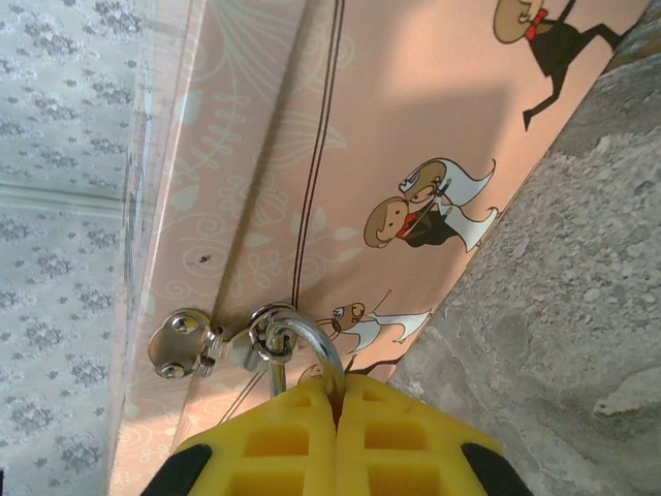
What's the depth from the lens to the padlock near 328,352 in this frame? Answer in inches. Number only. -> 3.5
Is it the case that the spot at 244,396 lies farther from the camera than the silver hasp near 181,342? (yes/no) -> Yes.
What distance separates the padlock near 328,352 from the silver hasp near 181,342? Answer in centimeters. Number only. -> 3.3
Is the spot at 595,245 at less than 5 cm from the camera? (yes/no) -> No.
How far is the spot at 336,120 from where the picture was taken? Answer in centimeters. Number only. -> 7.7
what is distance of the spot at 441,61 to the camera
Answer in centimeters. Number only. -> 7.8
